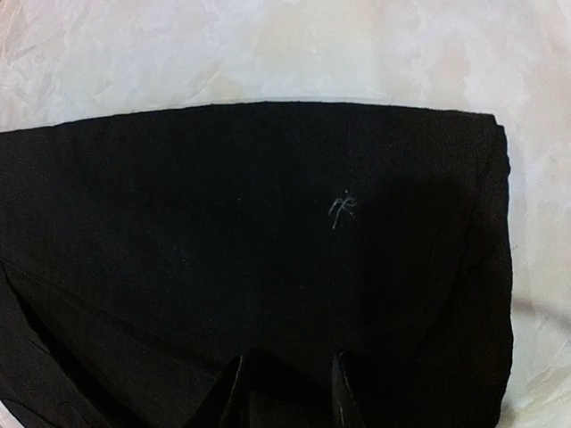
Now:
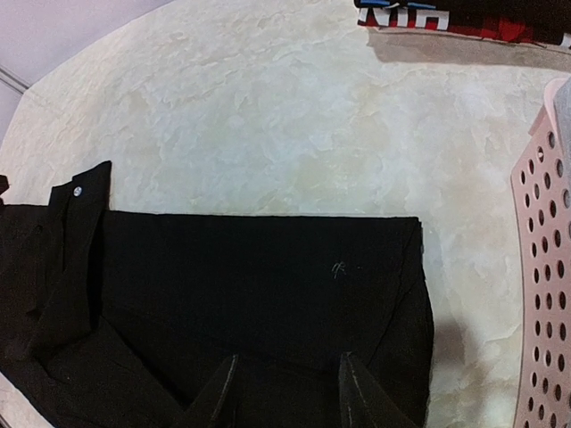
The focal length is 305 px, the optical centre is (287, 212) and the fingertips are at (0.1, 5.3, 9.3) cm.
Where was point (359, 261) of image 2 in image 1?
[383, 198]
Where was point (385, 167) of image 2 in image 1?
[425, 22]
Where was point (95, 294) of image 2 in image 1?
out of view
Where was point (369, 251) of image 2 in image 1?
[407, 175]
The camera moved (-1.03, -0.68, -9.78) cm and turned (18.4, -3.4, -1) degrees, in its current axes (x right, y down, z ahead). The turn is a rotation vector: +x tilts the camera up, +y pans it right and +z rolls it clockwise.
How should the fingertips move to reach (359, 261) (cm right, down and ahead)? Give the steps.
Match in image 1: (383, 198)
Lens distortion: small
Corrected for the turn = (383, 198) rotated by (-18.4, 3.4, 1) degrees = (407, 301)
Disparity in x = 407 - 359 = 48 px
Pixels from centre = 407 - 287 = 120 px
Depth = (focal length * move right - pixels from centre * move ahead) / disparity = (305 * (-1.03) - 120 * (-9.78)) / 48 = (-314.15 - (-1173.6)) / 48 = 859.45 / 48 = 17.9 cm
Right of the camera = (x - centre x) * depth / focal length = (359 - 287) * 17.9 / 305 = 4.2 cm
Down from the camera = (y - centre y) * depth / focal length = (261 - 212) * 17.9 / 305 = 2.9 cm
Offset = (right, down, depth) - fingertips = (4.2, 2.9, 17.9) - (0.1, 5.3, 9.3) = (4.1, -2.4, 8.6) cm
Is that point where the fingertips would close? no
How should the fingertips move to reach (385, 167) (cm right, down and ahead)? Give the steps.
Match in image 1: (425, 22)
Lens distortion: too large to triangulate
Estimated depth ≈ 20.0 cm
Right of the camera ≈ 6.8 cm
Down from the camera ≈ -3.1 cm
Offset = (right, down, depth) - fingertips = (6.8, -3.1, 20.0) - (0.1, 5.3, 9.3) = (6.7, -8.4, 10.7) cm
Is that point where the fingertips would close? no
